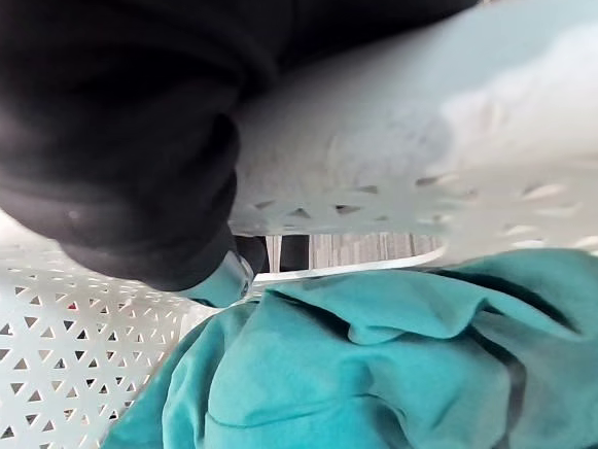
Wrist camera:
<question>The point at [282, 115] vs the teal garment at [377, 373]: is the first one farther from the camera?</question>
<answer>no</answer>
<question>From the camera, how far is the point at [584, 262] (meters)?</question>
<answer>about 0.104 meters</answer>
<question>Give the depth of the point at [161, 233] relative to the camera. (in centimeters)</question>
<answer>about 6.3 centimeters</answer>
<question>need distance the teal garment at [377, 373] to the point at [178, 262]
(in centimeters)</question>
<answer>about 7.9 centimeters</answer>
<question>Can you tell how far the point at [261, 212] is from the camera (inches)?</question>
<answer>about 3.5 inches</answer>
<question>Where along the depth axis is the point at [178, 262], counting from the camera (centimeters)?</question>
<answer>about 7.5 centimeters</answer>
